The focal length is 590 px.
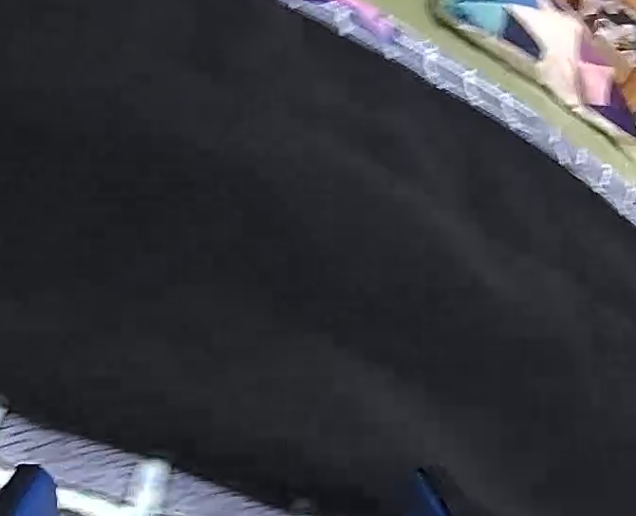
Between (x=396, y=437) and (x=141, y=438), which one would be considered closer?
(x=141, y=438)

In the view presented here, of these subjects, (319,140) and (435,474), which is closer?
(435,474)

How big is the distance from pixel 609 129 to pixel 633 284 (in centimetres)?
46.3

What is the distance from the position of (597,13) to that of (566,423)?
6.572 ft

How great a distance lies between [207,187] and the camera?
0.18m

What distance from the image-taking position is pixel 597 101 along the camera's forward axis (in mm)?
753

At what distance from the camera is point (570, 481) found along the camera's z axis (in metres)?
0.20

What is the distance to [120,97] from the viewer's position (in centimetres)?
18.6

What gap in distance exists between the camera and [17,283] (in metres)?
0.13

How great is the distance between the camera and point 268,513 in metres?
0.14

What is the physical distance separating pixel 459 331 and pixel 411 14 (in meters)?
0.53

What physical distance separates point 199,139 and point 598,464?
0.20 m

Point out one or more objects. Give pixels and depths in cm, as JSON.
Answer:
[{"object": "black pants", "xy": [203, 252], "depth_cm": 17.0}]

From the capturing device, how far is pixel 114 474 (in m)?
0.12

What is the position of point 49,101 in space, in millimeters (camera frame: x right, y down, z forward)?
(-84, -52, 169)

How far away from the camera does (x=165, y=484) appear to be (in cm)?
12.9

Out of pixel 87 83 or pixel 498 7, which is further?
pixel 498 7

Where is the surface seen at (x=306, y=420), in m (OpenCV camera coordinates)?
(-0.003, 0.044, 0.155)
